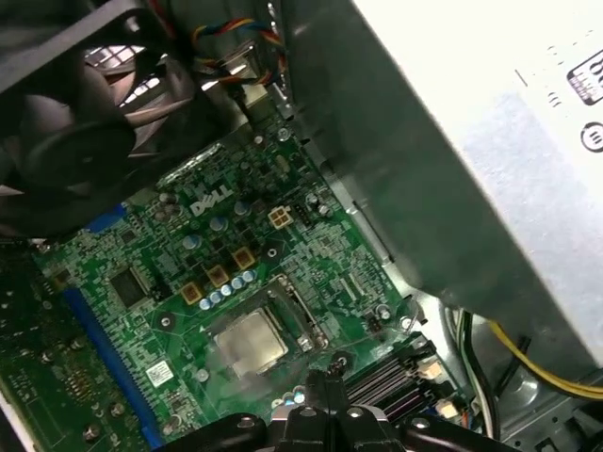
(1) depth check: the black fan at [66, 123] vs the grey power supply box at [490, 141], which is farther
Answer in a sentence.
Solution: Ranking the black fan at [66, 123] and the grey power supply box at [490, 141] by depth, the farther comes out as the black fan.
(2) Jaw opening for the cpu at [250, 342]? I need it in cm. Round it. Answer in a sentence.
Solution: The width across the cpu at [250, 342] works out to 3 centimeters.
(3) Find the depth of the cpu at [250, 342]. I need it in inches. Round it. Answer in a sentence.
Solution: The cpu at [250, 342] is at a depth of 8 inches.
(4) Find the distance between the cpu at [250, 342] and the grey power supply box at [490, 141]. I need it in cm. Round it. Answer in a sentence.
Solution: Going straight from the cpu at [250, 342] to the grey power supply box at [490, 141] covers 17 centimeters.
